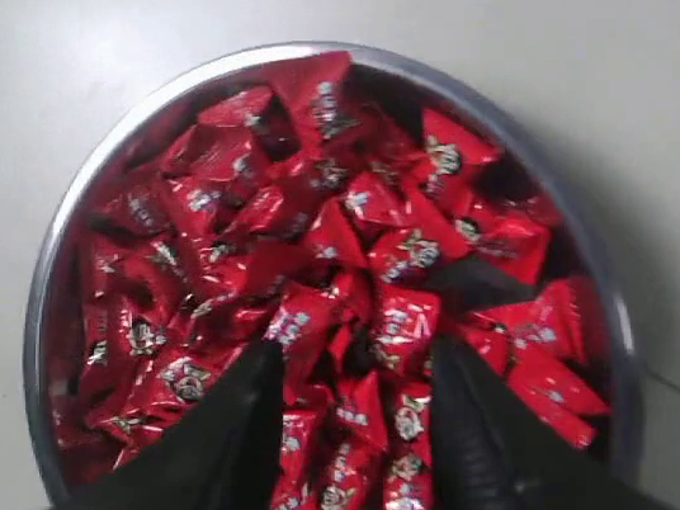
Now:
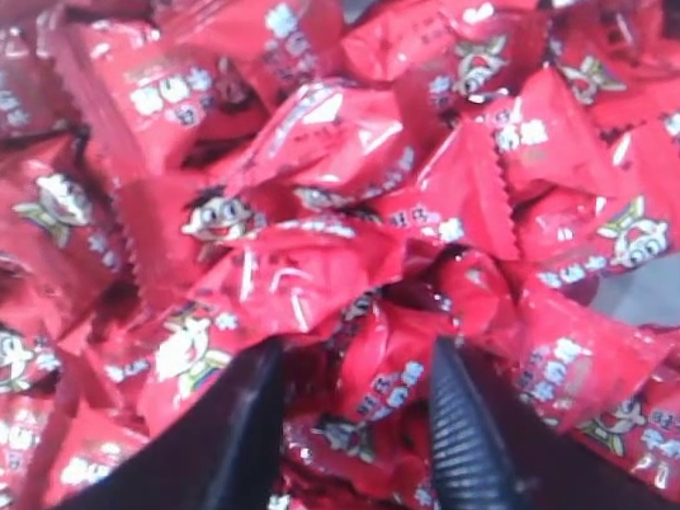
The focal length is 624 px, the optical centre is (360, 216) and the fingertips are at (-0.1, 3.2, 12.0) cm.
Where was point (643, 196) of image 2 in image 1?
[419, 226]
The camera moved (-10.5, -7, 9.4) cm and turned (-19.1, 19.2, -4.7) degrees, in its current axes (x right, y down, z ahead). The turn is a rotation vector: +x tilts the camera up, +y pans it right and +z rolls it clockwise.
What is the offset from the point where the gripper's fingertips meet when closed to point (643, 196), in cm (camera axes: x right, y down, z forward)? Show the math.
In image 1: (419, 226)
Lens distortion: small
Corrected for the turn = (419, 226) rotated by (19.1, -19.2, 4.7) degrees = (211, 3)
Shift in x = 211 - 643 = -432 px
Pixels from centre = 211 - 360 = -149 px
Depth = (focal length * move right - pixels from centre * move ahead) / shift = (624 * (-10.5) - (-149) * 9.4) / (-432) = (-6552 - (-1400.6)) / (-432) = -5151.4 / (-432) = 11.9 cm
Right of the camera = (x - centre x) * depth / focal length = (643 - 360) * 11.9 / 624 = 5.4 cm
Down from the camera = (y - centre y) * depth / focal length = (196 - 216) * 11.9 / 624 = -0.4 cm
Offset = (right, down, depth) - fingertips = (5.4, -0.4, 11.9) - (-0.1, 3.2, 12.0) = (5.5, -3.6, -0.1) cm
Is that point where the fingertips would close? no
